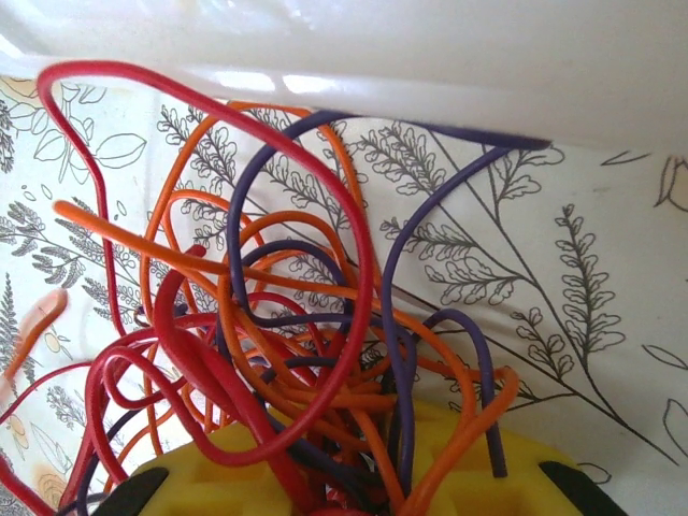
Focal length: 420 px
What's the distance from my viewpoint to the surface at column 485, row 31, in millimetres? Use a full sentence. The range from the camera to the surface at column 485, row 31 is 64 millimetres.
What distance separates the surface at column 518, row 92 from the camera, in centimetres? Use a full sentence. The range from the camera to the surface at column 518, row 92 is 6.5 centimetres.
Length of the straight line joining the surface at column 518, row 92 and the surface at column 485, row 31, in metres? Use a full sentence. The distance separating the surface at column 518, row 92 and the surface at column 485, row 31 is roughly 0.011 metres.
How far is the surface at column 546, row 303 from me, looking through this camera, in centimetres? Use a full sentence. The surface at column 546, row 303 appears at a camera distance of 7.1 centimetres.
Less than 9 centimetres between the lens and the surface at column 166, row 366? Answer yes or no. No
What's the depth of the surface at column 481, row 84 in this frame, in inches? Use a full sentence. The surface at column 481, row 84 sits 2.6 inches from the camera.
